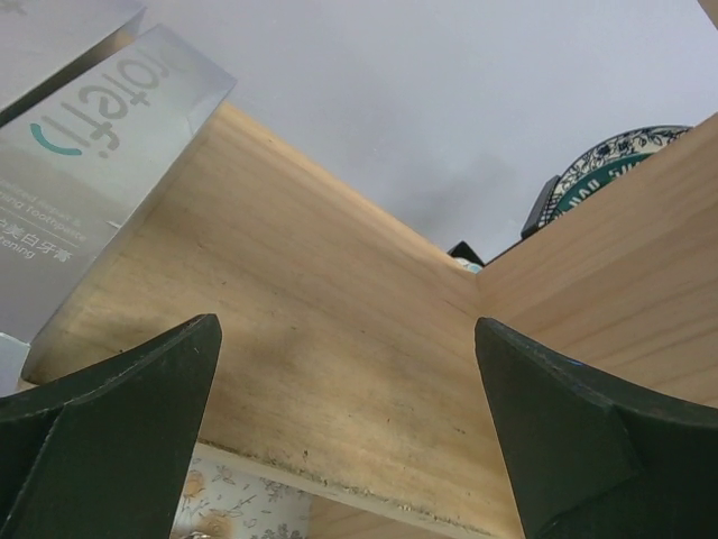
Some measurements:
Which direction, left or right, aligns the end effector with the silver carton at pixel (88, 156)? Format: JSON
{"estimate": "left"}
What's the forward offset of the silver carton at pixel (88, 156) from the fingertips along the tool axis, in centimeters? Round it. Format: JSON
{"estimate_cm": 4}
